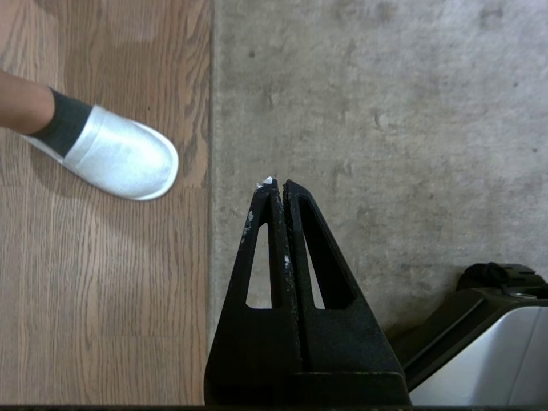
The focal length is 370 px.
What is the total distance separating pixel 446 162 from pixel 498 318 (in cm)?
29.8

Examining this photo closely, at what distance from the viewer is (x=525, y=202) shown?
58.5 centimetres

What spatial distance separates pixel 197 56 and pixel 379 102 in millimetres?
286

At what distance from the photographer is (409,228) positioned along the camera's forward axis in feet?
1.885

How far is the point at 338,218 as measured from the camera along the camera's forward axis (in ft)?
1.868

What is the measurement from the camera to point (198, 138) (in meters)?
0.564

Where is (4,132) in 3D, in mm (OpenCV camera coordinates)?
(-418, -113, 547)

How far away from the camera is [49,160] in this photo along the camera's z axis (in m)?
0.553

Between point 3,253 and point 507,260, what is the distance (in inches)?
30.54

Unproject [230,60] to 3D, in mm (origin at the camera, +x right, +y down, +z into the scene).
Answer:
(-67, -220, 563)

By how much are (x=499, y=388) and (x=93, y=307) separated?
0.526 metres

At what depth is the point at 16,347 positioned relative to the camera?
55.0 centimetres

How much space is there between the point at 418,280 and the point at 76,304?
0.526 meters

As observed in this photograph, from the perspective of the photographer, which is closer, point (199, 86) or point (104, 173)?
point (104, 173)

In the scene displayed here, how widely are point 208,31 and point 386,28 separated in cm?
26.9

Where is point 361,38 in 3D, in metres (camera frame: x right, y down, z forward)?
(0.131, -0.253, 0.574)

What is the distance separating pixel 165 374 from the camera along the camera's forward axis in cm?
55.8

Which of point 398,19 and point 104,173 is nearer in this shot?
point 104,173

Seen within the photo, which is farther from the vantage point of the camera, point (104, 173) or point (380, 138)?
point (380, 138)

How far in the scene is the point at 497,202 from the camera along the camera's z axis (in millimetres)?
582

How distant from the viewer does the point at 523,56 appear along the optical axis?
58.8 cm
